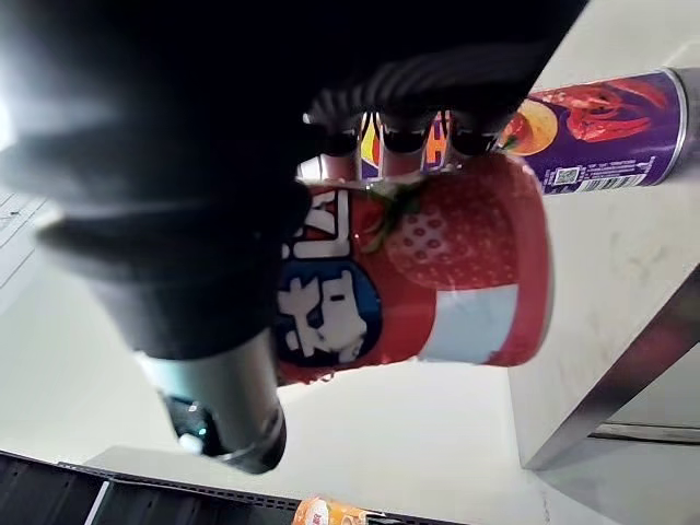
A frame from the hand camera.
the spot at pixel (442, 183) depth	9.2 centimetres
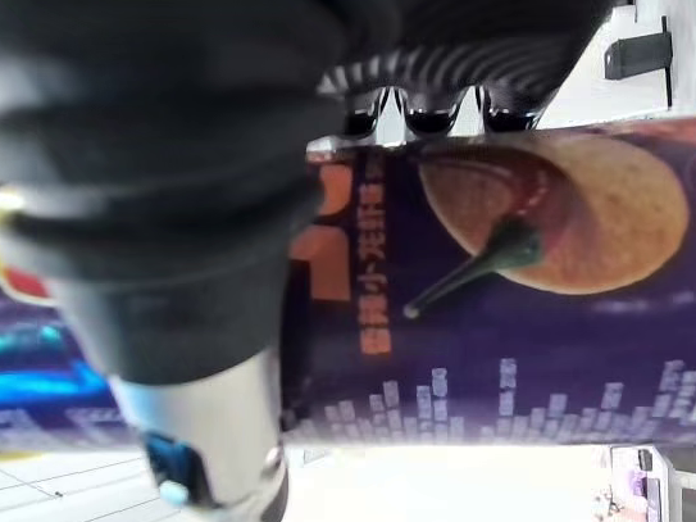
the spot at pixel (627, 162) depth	7.8 centimetres
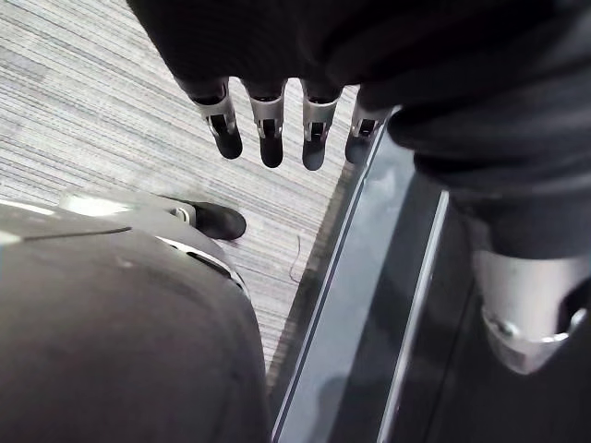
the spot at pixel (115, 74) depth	52.6 centimetres
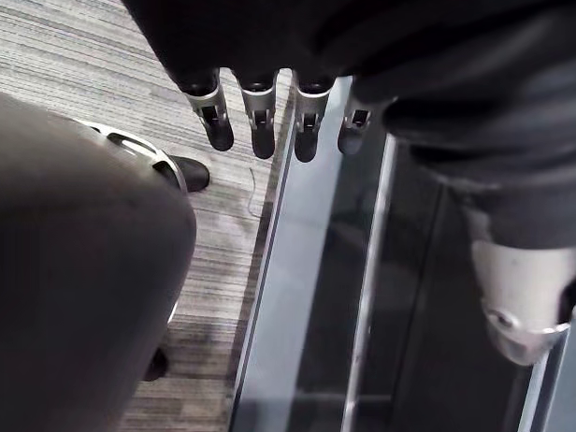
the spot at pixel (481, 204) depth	7.5 centimetres
